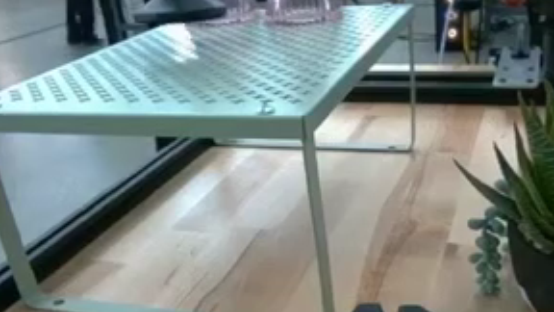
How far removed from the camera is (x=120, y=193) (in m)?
0.56

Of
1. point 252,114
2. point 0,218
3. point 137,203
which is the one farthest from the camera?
point 137,203

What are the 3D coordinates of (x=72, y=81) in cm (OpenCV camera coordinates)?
(-13.3, -4.7, 42.8)

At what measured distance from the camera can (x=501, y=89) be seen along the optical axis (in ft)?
2.40

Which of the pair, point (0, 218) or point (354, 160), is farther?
point (354, 160)

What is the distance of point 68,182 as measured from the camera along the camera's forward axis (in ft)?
7.83

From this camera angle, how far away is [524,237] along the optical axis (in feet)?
1.14

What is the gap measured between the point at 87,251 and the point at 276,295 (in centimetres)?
17.2

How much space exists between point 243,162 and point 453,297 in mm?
291

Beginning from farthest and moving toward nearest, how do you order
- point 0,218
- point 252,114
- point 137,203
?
point 137,203, point 0,218, point 252,114

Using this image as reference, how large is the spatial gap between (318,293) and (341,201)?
0.469ft

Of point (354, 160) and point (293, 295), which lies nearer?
point (293, 295)

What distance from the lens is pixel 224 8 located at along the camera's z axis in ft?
1.80

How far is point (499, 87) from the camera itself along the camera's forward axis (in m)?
0.73

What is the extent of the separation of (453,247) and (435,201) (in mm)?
76

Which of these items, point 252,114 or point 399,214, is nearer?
point 252,114

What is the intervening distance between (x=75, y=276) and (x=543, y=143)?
0.33 meters

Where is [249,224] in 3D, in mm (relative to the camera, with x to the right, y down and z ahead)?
(-22, 56, 507)

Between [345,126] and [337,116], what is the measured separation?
3.4cm

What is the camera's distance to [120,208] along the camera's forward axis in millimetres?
550

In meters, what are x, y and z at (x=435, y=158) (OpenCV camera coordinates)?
(0.155, 0.003, 0.598)

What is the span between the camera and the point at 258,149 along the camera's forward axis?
65.2cm

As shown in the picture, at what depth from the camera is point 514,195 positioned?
34.3 cm
